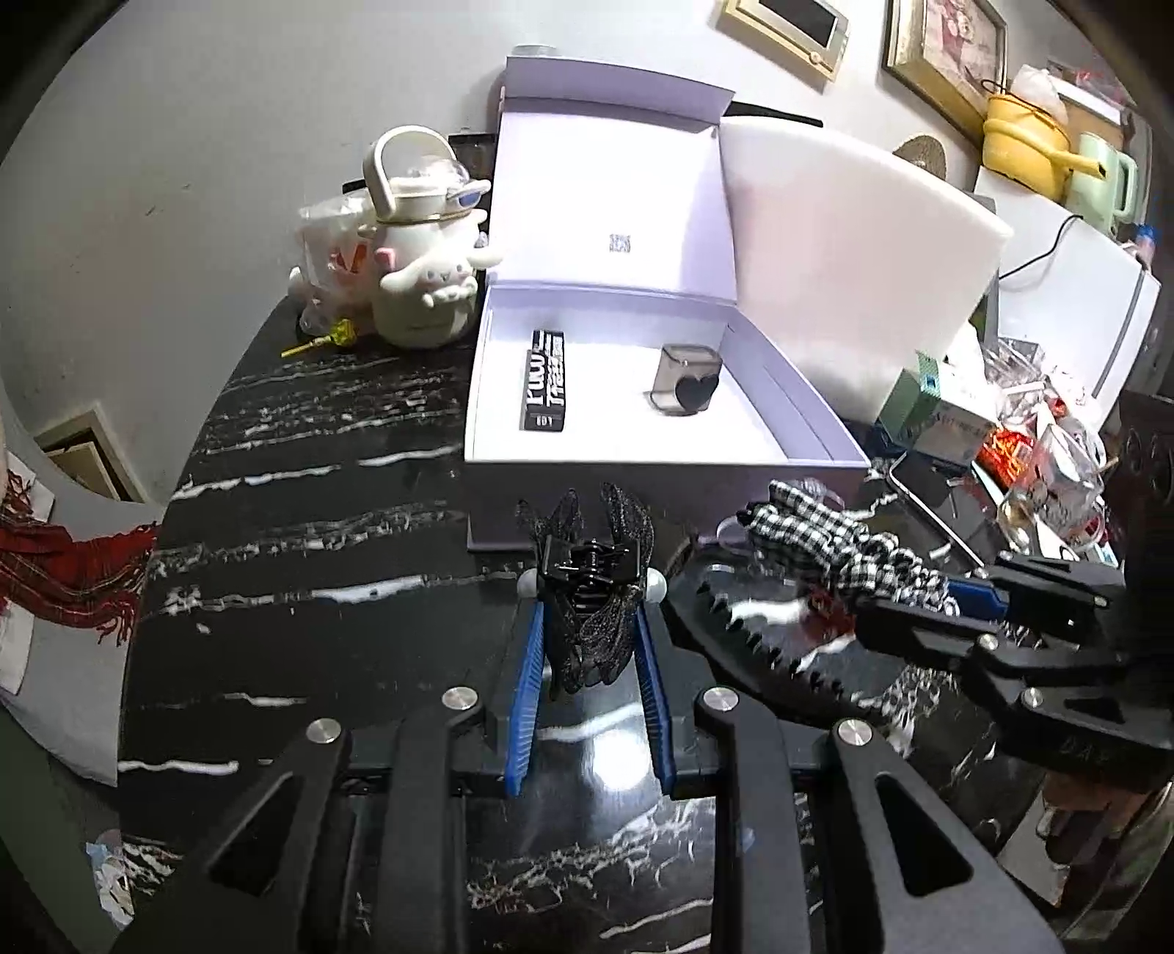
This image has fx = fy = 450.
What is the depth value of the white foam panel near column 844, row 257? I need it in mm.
291 mm

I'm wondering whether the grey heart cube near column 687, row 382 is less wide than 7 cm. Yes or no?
yes

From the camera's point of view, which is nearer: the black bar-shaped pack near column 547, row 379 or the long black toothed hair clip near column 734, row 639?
the long black toothed hair clip

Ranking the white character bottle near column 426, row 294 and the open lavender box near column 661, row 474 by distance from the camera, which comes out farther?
the white character bottle

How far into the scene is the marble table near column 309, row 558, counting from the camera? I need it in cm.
20.4 cm

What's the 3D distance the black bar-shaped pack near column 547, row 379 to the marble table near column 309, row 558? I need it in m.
0.191 m

